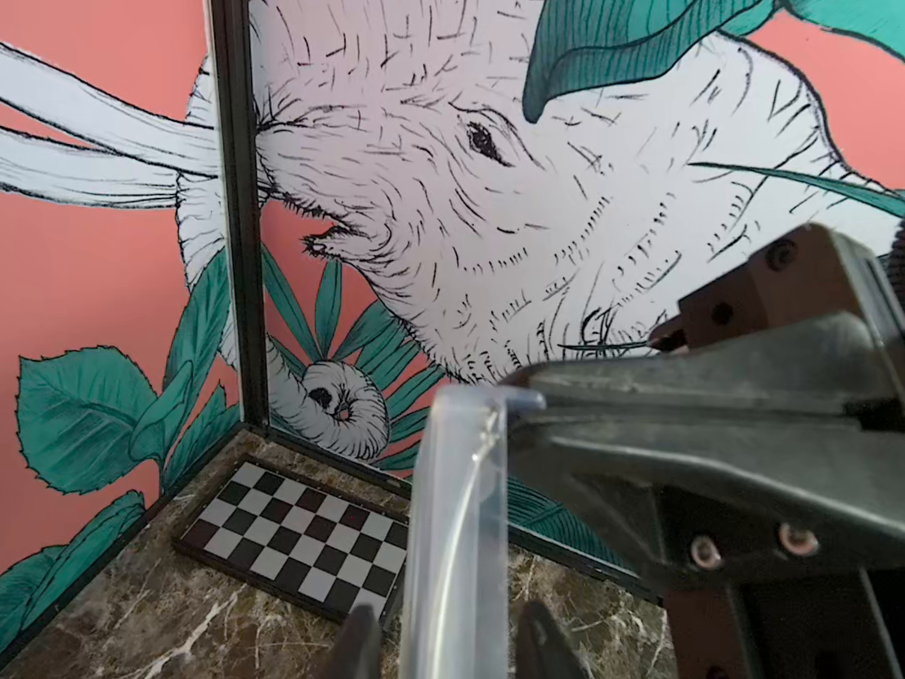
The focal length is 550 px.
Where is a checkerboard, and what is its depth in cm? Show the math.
Position in the image: (303, 541)
Edges: (277, 594), (317, 489)
Size in pixels = sqrt((317 - 277)^2 + (594 - 489)^2) = 112 px
Real size ≈ 13.3 cm
Distance = focal length * real size / size in pixels = 550 * 13.3 / 112 = 65.3 cm
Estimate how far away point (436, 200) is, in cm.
63.9
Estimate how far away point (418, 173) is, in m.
0.634
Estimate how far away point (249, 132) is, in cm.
69.1
